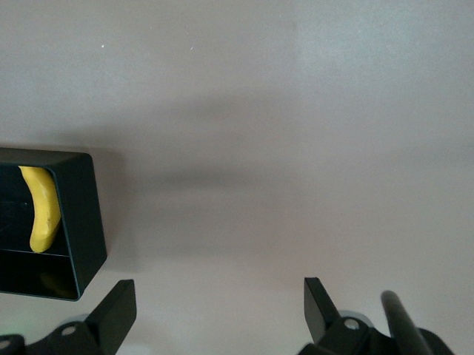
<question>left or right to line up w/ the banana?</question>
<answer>left</answer>
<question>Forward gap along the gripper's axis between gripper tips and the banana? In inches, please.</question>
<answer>12</answer>
